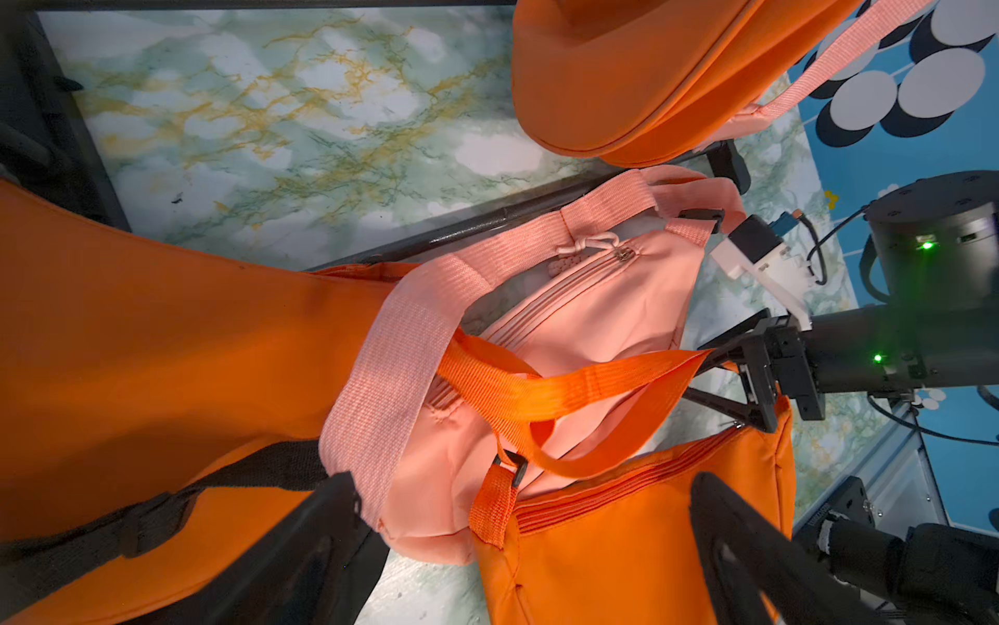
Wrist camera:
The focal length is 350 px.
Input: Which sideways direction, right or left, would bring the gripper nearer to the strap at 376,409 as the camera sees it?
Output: left
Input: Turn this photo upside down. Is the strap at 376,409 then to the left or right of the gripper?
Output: right
